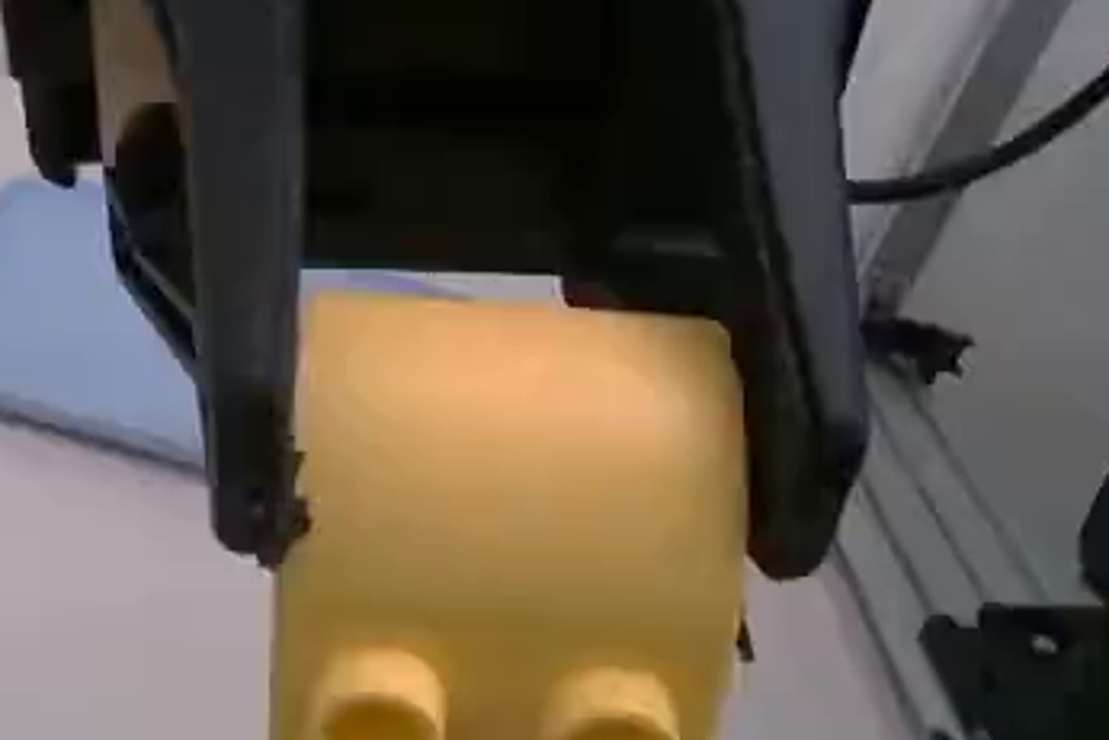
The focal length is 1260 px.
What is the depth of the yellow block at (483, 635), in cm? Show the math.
Actual size ≈ 3.1 cm
Endpoints: (274, 615), (734, 659)
Apparent size = sqrt((734 - 274)^2 + (659 - 615)^2) = 462 px
Depth = focal length * actual size / apparent size = 1260 * 3.1 / 462 = 8.5 cm
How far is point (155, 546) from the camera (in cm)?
52.7
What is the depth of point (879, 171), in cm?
93.6
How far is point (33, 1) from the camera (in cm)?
14.4
